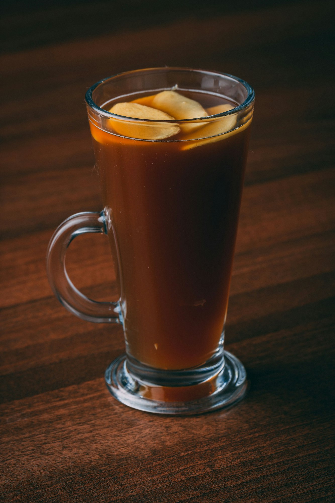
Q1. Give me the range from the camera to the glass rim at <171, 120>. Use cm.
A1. 34.9

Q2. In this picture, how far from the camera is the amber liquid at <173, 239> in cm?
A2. 37.6

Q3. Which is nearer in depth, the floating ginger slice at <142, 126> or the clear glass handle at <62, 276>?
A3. floating ginger slice

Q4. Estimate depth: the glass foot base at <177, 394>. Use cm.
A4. 41.0

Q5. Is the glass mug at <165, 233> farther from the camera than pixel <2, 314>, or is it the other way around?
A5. pixel <2, 314>

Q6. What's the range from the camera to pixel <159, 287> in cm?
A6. 39.1

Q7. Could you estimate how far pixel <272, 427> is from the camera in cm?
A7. 38.7

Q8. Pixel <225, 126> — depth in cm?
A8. 35.9

